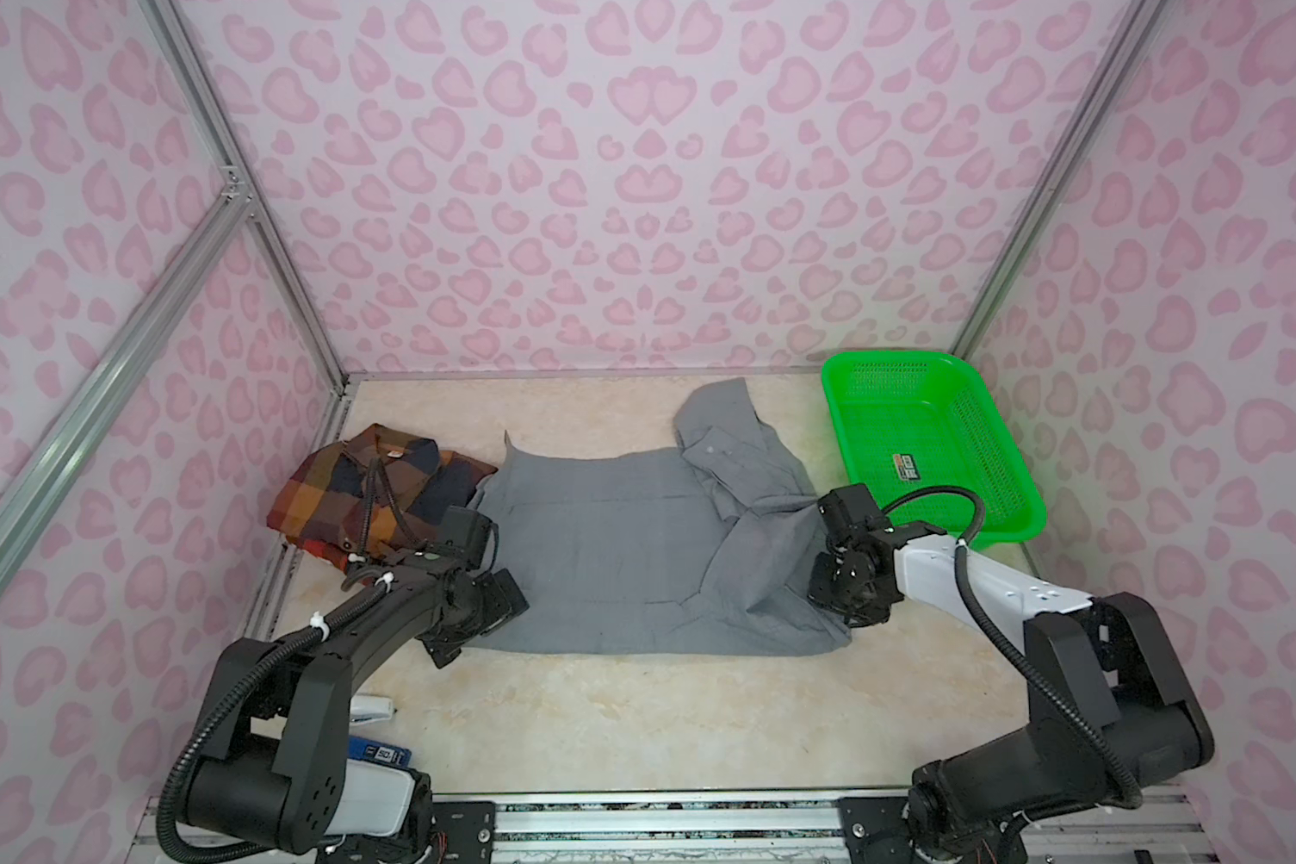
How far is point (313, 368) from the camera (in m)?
1.19
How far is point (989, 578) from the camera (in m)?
0.55
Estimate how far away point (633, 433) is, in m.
1.14
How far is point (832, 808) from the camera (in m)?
0.78
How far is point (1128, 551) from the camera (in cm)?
86.4
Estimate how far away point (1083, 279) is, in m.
0.94
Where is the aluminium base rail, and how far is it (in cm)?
(765, 854), 74.0 cm
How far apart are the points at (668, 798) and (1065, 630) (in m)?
0.51
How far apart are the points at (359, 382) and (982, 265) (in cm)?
113.5
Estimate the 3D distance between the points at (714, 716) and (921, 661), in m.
0.30
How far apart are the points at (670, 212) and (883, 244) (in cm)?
35.7
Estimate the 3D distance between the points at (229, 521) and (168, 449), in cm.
16.0
